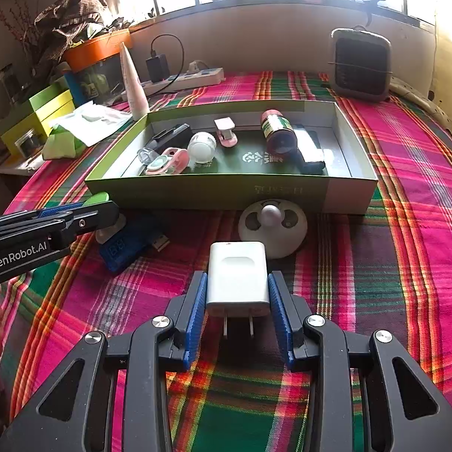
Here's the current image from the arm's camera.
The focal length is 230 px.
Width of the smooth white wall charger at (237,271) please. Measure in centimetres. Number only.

3.1

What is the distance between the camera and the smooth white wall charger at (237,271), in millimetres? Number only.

119

